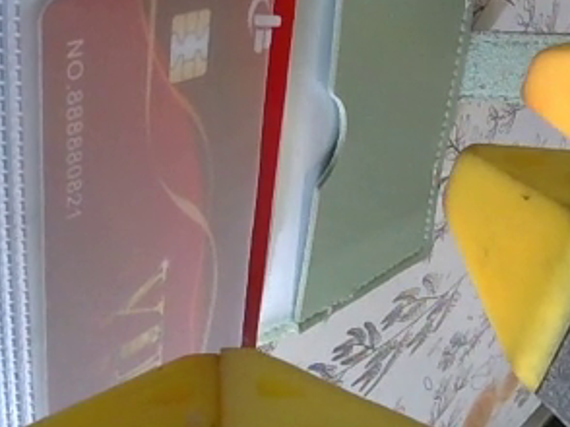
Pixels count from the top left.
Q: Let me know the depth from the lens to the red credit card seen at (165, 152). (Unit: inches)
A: 4.7 inches
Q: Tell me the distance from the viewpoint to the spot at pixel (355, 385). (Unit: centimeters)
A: 25.6 centimeters
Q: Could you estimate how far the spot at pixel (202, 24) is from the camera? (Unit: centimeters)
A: 11.4 centimeters
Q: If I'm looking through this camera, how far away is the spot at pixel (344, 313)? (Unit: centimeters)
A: 22.9 centimeters
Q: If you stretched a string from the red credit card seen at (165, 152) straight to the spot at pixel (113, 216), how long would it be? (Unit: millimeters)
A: 13 millimeters
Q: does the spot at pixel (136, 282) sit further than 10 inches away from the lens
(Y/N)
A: N
